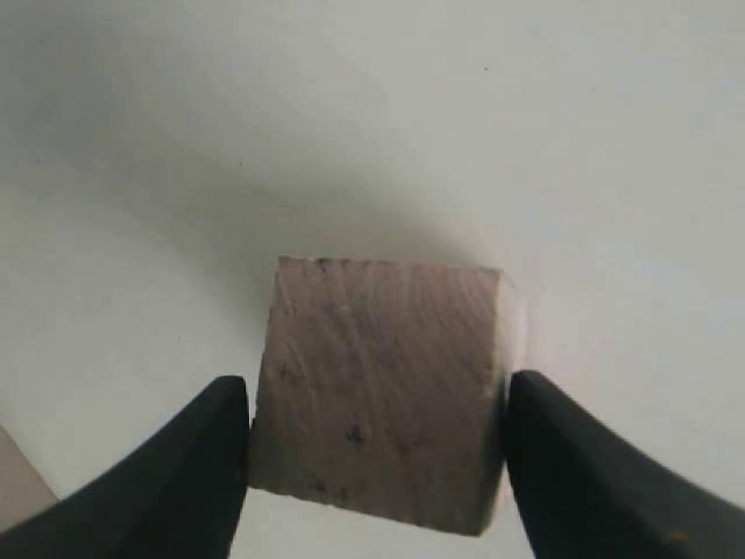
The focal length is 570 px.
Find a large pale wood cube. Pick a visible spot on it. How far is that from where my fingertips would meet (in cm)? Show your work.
Where the fingertips would meet: at (377, 419), depth ≈ 12.0 cm
Large pale wood cube: at (389, 361), depth ≈ 11.1 cm
Forward = object depth − fingertip depth = 11.1 − 12.0 = -0.9 cm
Right of the fingertips ≈ 0.2 cm
Down from the fingertips ≈ -1.4 cm
Distance = √(forward² + right² + down²) = √((-0.9)² + 0.2² + (-1.4)²) = 1.7 cm
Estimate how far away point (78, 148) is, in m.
0.24
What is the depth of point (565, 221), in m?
0.16
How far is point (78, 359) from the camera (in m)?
0.23
